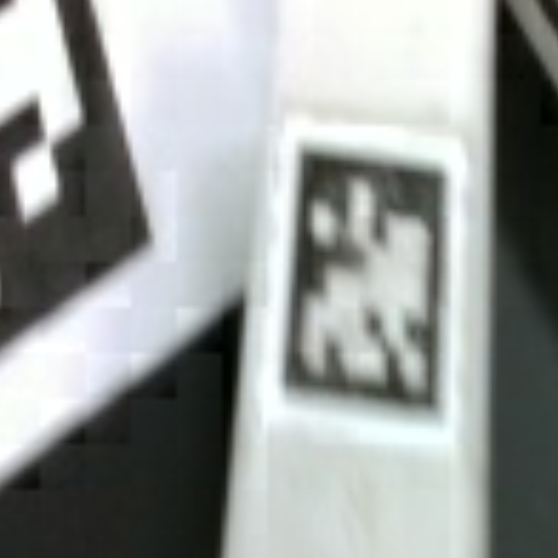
Point <327, 378> or point <219, 54>: which one is farther away from the camera?
Answer:
point <219, 54>
depth check: point <202, 509> vs point <82, 42>, which is farther
Answer:
point <82, 42>
Looking at this photo, what's the depth of point <236, 65>? I need it in millimeters. Digits only.
Answer:
160
What's the camera depth reading for point <19, 139>? I need it in millimeters. Digits only.
Answer:
160
camera to point <230, 446> distance pls
I need it in millimeters. Digits only.
Answer:
141
Distance, point <82, 42> to point <19, 139>? I need it in millimeters. Digits only.
Answer:
14
